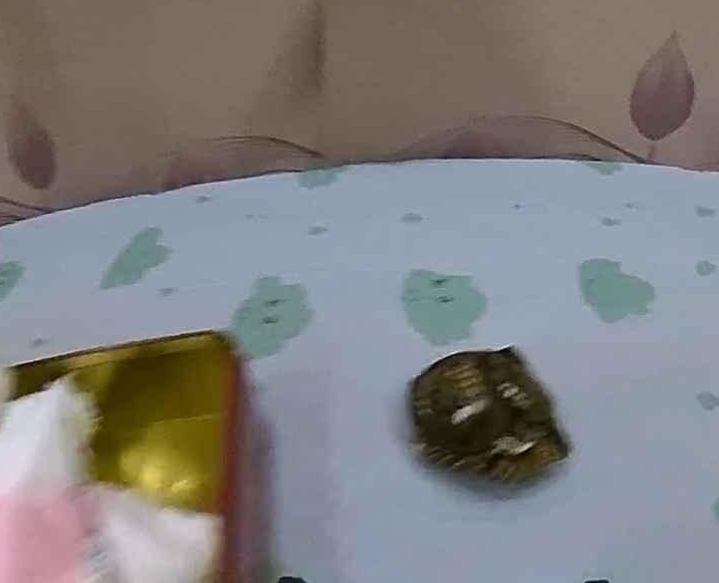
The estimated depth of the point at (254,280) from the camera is 36.3 cm.
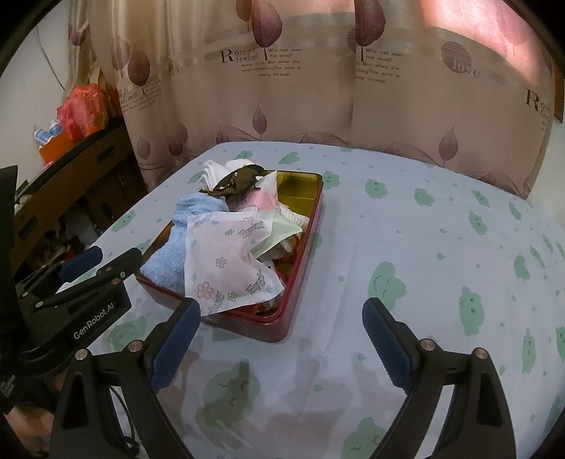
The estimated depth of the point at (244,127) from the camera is 58.6 cm.
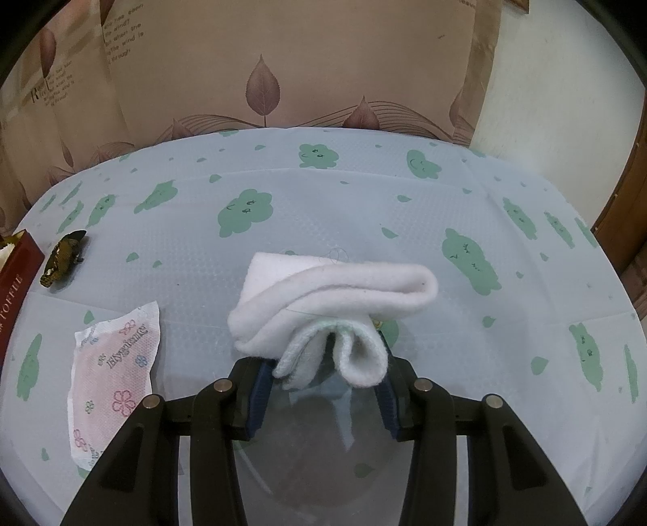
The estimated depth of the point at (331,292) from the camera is 7.6 cm.
